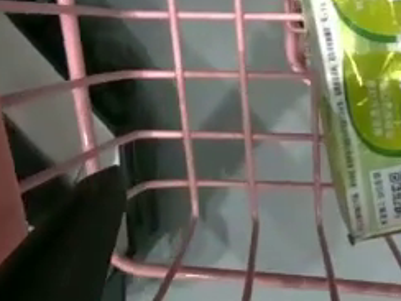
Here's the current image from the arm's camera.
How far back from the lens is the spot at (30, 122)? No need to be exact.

26 in.

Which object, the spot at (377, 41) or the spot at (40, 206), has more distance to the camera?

The spot at (40, 206).

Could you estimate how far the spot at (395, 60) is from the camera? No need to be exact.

6 in.

